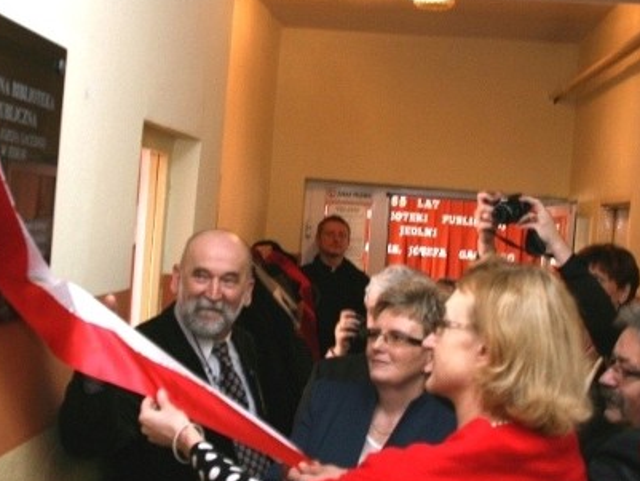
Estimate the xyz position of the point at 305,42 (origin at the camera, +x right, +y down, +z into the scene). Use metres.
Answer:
(-0.10, -1.44, 8.18)

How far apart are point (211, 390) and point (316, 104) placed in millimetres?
6054

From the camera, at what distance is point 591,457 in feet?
6.77

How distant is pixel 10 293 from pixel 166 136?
1969 mm

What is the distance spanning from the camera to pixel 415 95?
812cm

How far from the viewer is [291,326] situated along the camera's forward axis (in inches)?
152

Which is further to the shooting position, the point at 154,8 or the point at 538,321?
the point at 154,8

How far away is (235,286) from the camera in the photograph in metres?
2.79

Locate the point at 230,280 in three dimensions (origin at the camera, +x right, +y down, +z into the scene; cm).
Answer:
(-22, 10, 278)

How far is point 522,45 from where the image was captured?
814 cm

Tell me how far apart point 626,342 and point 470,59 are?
233 inches

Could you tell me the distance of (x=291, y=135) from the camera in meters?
8.15

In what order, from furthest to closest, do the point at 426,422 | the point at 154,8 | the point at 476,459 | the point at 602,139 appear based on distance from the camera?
the point at 602,139 > the point at 154,8 > the point at 426,422 > the point at 476,459

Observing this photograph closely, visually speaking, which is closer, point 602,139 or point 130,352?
point 130,352

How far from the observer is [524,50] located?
8.14 m

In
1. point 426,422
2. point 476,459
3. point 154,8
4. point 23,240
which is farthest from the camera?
point 154,8

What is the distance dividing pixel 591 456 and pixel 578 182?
18.5 feet

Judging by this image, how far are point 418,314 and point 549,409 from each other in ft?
2.64

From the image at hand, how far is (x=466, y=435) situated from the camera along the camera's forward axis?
1.71m

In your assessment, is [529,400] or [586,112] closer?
[529,400]

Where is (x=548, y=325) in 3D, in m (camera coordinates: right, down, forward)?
(0.36, 0.13, 1.76)

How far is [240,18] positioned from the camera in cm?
625

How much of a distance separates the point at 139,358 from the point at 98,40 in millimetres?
883
